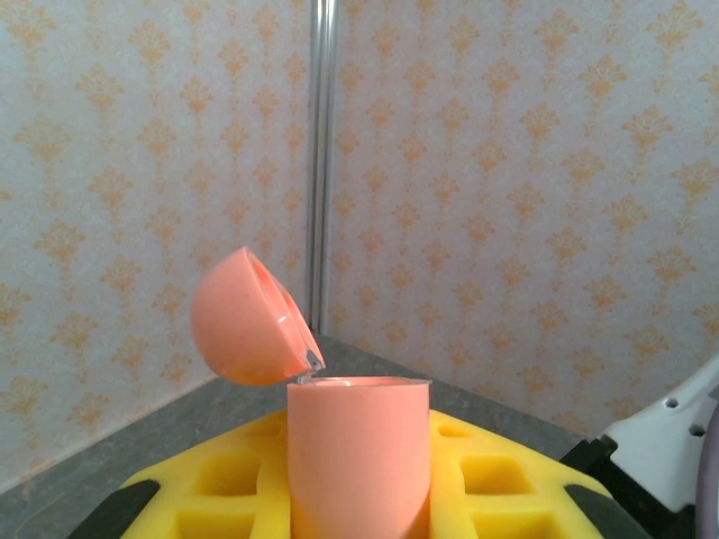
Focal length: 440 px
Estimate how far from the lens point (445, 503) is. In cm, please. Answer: 5.6 cm.
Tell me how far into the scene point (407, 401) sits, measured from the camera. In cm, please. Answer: 5.8 cm.
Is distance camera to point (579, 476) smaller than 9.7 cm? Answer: Yes.
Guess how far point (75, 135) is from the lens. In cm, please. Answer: 53.3 cm.
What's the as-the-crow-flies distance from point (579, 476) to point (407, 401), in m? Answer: 0.028 m.
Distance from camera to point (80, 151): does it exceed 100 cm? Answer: No.
